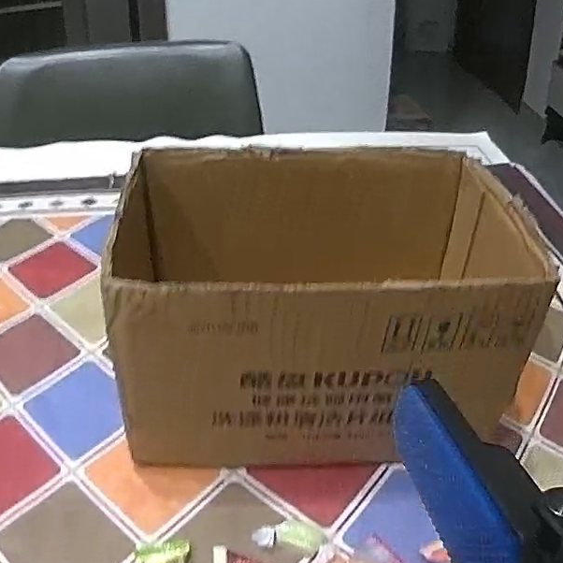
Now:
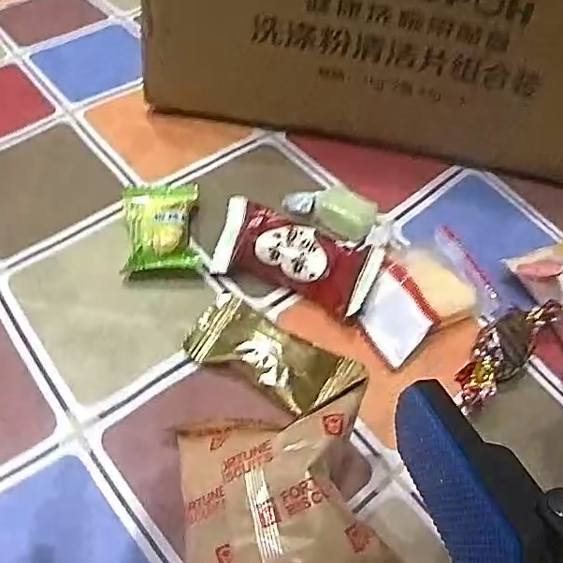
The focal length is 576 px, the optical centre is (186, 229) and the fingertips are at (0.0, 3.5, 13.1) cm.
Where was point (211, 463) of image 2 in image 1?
out of view
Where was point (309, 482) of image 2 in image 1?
out of view
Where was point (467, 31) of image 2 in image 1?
[380, 397]
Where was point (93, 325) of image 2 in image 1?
out of view
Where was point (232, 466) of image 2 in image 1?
out of view
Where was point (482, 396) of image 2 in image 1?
out of view
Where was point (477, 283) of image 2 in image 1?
out of view
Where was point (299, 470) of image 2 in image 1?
out of view
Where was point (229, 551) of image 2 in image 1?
out of view
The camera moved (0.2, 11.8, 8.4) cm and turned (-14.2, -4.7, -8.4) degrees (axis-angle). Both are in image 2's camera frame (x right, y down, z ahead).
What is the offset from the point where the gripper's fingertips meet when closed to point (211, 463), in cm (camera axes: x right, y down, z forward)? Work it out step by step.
Same point in image 1: out of view, so can't triangulate
Depth ≈ 15.3 cm
Right of the camera ≈ 0.7 cm
Down from the camera ≈ 6.6 cm
Offset = (right, down, depth) - fingertips = (0.7, 6.6, 15.3) - (0.0, 3.5, 13.1) = (0.7, 3.1, 2.2) cm
Between the fingers? no
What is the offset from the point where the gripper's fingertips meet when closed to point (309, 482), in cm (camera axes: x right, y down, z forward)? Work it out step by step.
Same point in image 1: out of view, so can't triangulate
Depth ≈ 12.7 cm
Right of the camera ≈ 2.9 cm
Down from the camera ≈ 6.1 cm
Offset = (right, down, depth) - fingertips = (2.9, 6.1, 12.7) - (0.0, 3.5, 13.1) = (2.9, 2.6, -0.4) cm
Between the fingers? no
